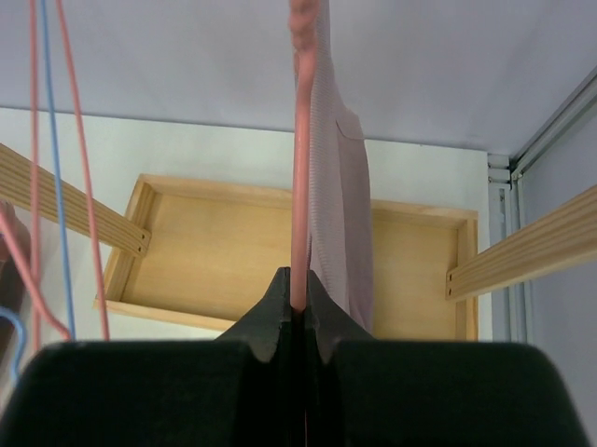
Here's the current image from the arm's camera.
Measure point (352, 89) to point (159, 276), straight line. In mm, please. 440 mm
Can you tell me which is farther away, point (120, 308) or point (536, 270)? Point (120, 308)
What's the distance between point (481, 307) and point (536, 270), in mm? 268 mm
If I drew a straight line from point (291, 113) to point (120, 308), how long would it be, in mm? 430 mm
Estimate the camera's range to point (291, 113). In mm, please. 655 mm
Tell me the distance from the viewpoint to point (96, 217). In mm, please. 491 mm
